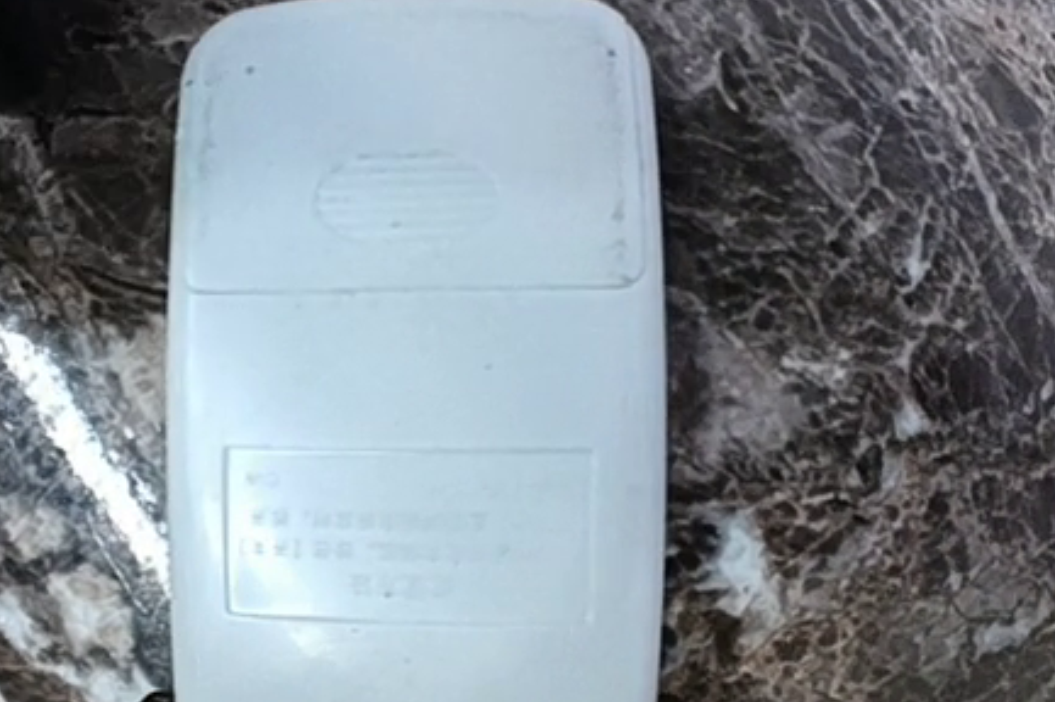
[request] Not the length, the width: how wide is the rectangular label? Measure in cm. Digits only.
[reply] 1.8
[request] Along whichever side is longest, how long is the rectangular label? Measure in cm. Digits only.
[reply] 3.7
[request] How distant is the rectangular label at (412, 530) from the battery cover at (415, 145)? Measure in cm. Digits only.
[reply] 3.9
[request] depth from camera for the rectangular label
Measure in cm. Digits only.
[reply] 8.1
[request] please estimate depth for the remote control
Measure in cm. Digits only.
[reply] 8.2
